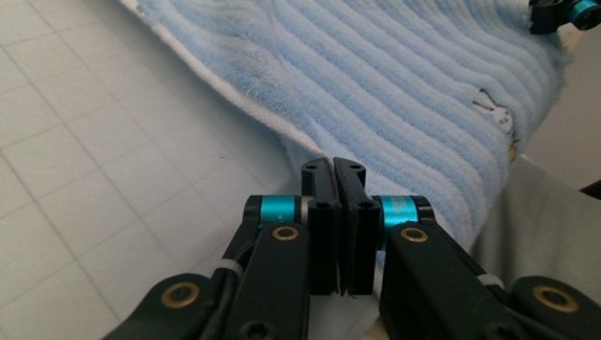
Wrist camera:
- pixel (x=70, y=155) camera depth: 10.6 centimetres
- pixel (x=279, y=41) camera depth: 16.4 centimetres
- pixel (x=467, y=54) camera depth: 19.6 centimetres
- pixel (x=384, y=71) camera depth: 17.1 centimetres
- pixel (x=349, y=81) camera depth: 16.3 centimetres
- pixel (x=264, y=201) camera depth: 8.3 centimetres
